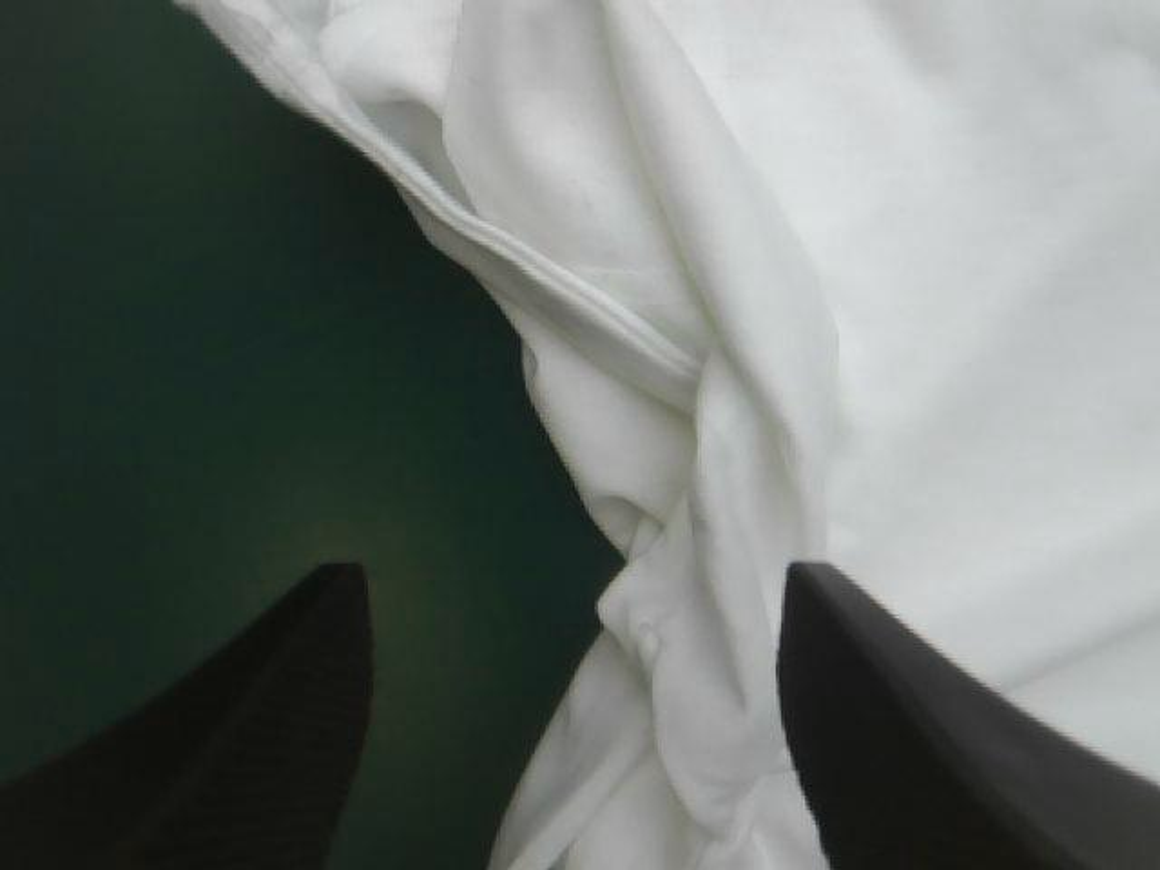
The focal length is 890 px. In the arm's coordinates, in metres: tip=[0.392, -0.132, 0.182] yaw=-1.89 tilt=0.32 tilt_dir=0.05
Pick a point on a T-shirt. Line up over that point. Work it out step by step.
T-shirt: pixel (907, 272)
Spot straight below the gripper: (623, 504)
Offset right in the picture ≈ 0.063 m
Offset up in the picture ≈ 0.050 m
Picture right, in the arm's axes = (cos(yaw), sin(yaw)) = (cos(-1.89), sin(-1.89)) = (-0.314, -0.949)
Picture up, in the arm's axes = (-sin(yaw), cos(yaw)) = (0.949, -0.314)
Move = offset right · picture right + offset up · picture up = 0.063 · (-0.314, -0.949) + 0.050 · (0.949, -0.314) = (0.028, -0.075) m
Target = tip + move = (0.392, -0.132) + (0.028, -0.075) = (0.420, -0.207) m
Distance to move = √(0.028² + (-0.075)²) = 0.080 m
Lined up to begin with (within 0.02 m)? 0.080 ≥ 0.02, so no
